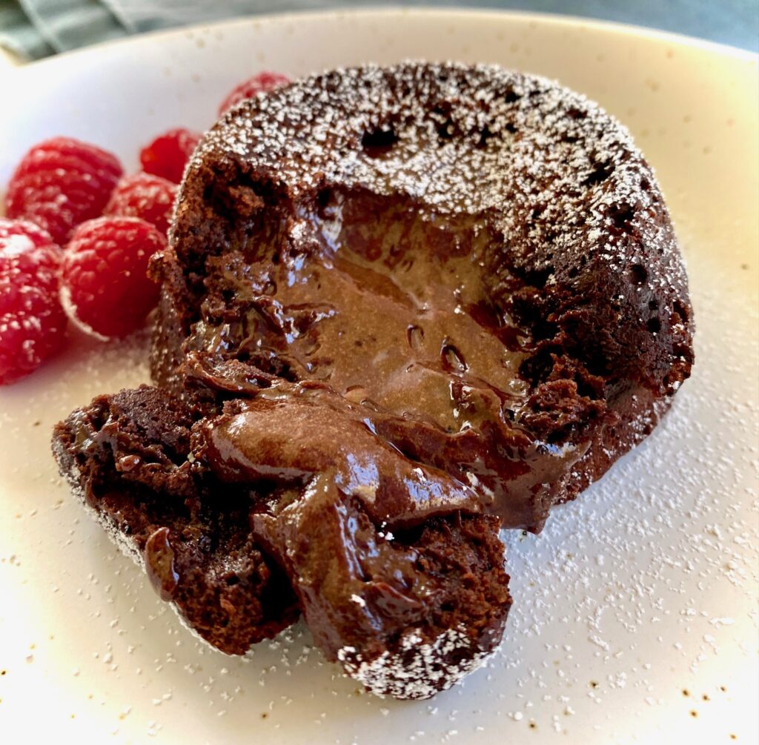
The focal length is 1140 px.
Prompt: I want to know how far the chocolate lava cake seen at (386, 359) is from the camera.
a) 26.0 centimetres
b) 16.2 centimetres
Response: b

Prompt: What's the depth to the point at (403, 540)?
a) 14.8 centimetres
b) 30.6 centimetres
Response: a

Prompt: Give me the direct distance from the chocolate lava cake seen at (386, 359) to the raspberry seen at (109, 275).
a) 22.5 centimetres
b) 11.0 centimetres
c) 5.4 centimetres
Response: c

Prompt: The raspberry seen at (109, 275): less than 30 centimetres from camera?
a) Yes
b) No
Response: a

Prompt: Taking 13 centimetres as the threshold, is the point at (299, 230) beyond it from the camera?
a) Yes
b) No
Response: a

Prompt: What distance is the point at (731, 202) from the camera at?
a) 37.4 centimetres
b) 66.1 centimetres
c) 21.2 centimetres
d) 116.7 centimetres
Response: c

